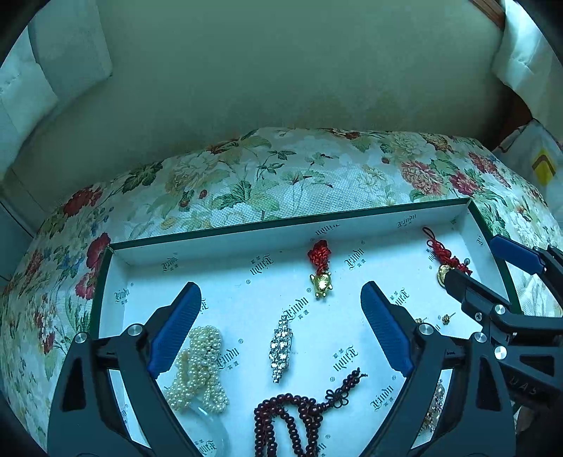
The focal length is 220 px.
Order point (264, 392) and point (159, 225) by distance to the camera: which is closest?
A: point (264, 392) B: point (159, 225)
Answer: A: point (264, 392)
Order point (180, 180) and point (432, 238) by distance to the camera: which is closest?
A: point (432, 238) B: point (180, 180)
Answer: A: point (432, 238)
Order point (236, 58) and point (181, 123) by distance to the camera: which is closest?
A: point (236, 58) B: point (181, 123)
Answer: A: point (236, 58)
